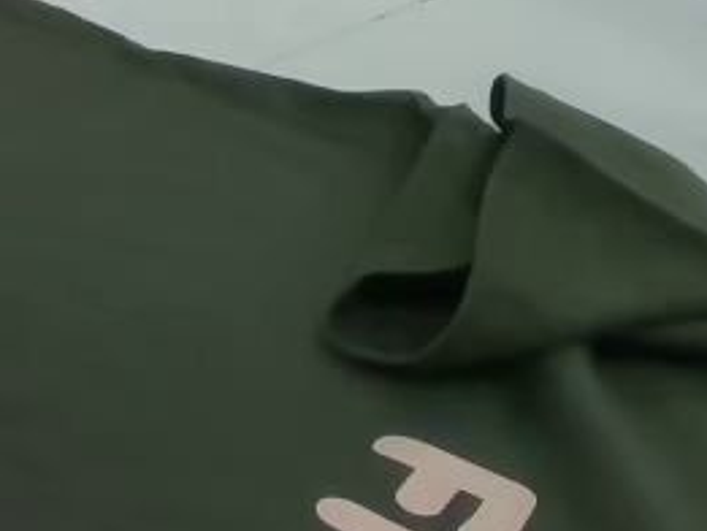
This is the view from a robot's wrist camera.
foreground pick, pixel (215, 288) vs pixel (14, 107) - Pixel (215, 288).
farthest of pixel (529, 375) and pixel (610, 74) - Pixel (610, 74).
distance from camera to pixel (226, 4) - 728 millimetres.
